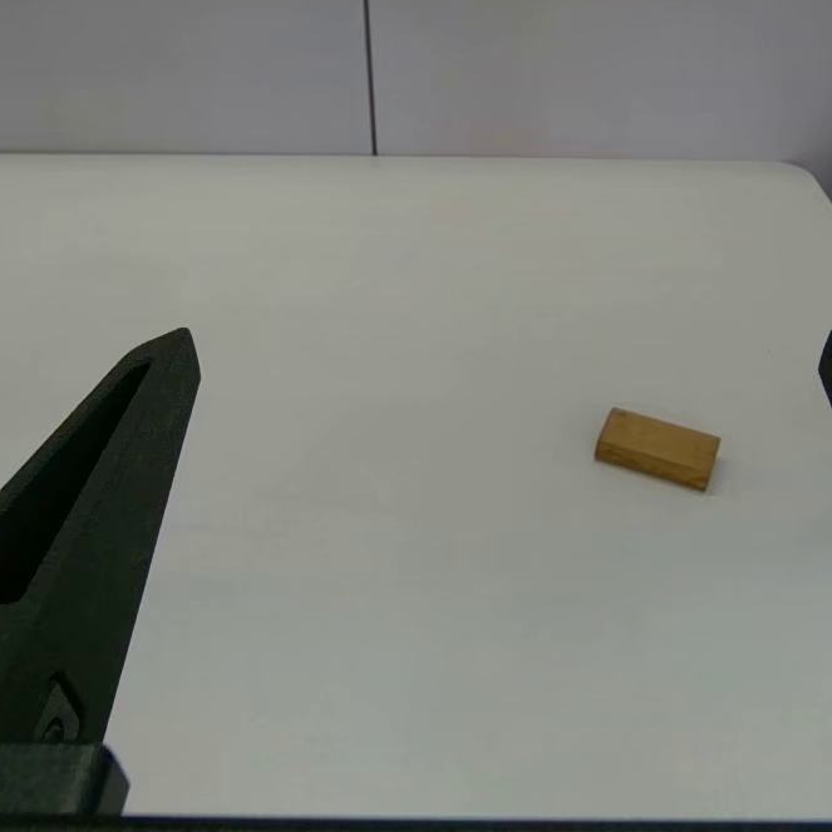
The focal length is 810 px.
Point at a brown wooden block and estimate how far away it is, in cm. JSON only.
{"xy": [656, 447], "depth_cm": 41.5}
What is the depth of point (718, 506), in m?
0.401
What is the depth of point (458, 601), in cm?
36.1
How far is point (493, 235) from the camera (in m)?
0.614
